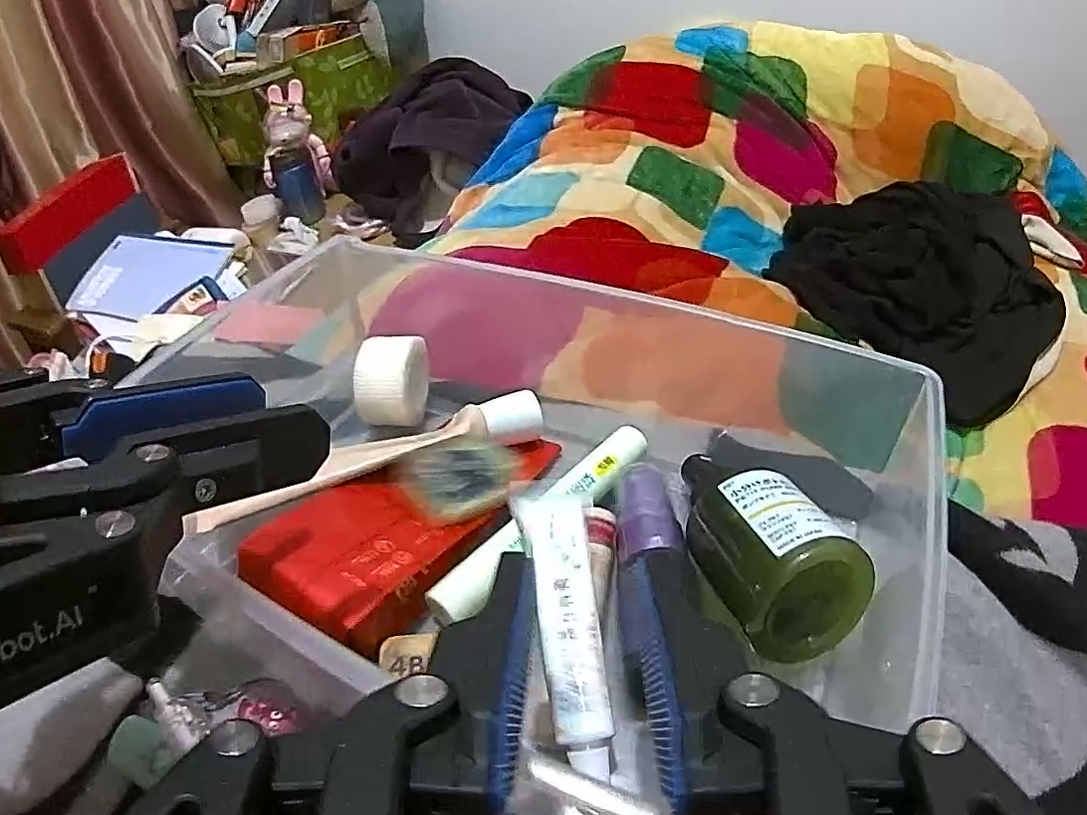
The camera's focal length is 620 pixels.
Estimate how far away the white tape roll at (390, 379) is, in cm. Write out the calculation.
Physical size ≈ 3.3 cm
Opposite edges: (351, 384), (429, 384)
Apparent size = 429 - 351 = 78 px
Depth = focal length × physical size / apparent size = 620 × 3.3 / 78 = 26.2 cm
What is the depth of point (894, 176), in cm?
65.0
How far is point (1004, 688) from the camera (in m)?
0.16
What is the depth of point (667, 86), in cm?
67.4
